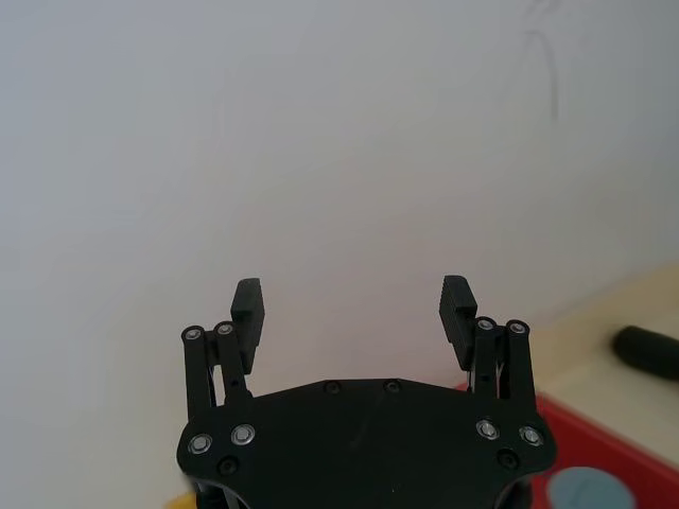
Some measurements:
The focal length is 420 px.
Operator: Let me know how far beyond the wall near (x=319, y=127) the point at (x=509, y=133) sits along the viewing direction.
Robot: 7.8 cm.
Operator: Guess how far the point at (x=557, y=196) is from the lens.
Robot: 52.5 cm.
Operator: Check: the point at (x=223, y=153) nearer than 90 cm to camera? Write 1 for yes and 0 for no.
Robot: 1
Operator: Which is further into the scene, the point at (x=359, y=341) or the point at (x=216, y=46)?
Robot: The point at (x=359, y=341).
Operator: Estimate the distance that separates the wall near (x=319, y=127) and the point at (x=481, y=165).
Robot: 19.6 cm.
